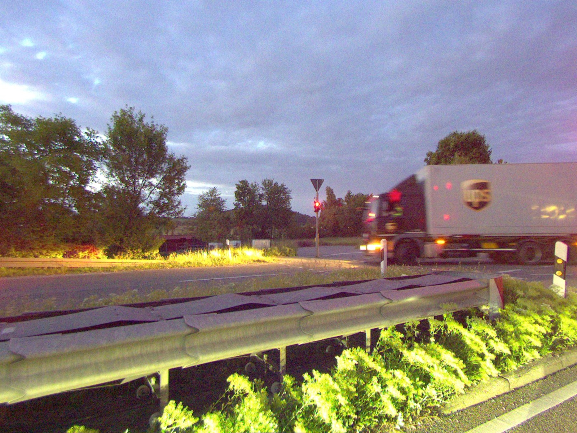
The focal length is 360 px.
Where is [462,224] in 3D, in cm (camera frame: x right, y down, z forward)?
(707, 33, 1482)

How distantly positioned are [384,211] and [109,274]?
35.8ft

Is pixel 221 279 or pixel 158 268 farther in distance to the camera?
pixel 158 268

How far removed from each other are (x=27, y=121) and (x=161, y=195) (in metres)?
6.21

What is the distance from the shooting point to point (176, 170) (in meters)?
16.6

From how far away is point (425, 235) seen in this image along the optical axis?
1486cm

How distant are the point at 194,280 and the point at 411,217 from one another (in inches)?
369

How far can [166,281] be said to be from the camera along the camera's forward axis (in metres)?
10.2

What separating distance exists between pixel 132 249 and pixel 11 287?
26.6ft

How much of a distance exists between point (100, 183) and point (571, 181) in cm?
2014

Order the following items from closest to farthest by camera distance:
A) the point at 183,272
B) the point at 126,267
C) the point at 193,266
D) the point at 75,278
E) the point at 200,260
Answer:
the point at 75,278 → the point at 183,272 → the point at 126,267 → the point at 193,266 → the point at 200,260

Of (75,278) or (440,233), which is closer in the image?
(75,278)

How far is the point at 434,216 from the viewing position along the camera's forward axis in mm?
15073

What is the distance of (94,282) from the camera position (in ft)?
32.5

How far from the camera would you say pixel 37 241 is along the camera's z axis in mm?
14512

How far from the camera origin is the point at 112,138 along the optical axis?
15661mm

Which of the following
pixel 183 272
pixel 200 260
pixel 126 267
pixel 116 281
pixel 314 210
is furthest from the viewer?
pixel 314 210

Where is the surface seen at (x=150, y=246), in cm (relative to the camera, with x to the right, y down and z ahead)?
(-674, 142, 1697)

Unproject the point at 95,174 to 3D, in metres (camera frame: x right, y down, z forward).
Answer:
(-8.26, -1.75, 14.85)

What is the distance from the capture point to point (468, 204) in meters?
14.9

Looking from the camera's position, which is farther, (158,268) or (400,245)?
(400,245)

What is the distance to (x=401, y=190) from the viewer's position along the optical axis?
15466 millimetres

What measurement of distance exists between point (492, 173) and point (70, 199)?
19.2 meters
